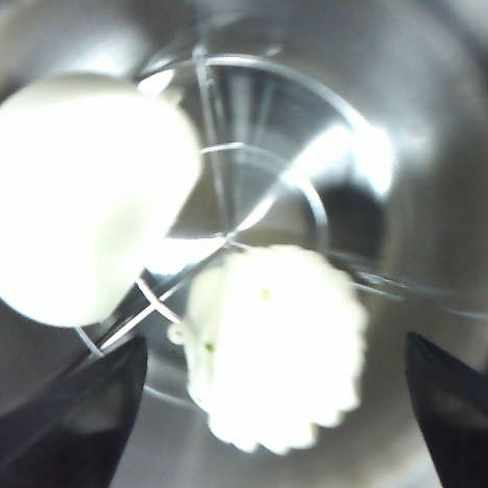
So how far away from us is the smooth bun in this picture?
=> 12 cm
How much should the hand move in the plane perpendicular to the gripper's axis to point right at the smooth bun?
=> left by 5 cm and up by 4 cm
